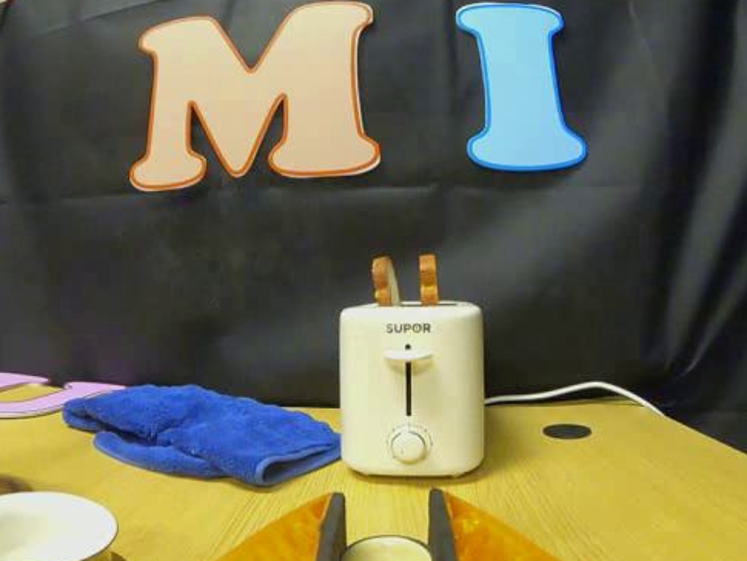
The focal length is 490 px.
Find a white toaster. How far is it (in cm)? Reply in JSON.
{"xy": [410, 344], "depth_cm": 40.3}
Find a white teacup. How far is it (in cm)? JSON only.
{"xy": [40, 537], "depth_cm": 17.2}
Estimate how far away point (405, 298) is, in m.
0.68
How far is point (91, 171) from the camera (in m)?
0.70
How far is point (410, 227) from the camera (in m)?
0.67
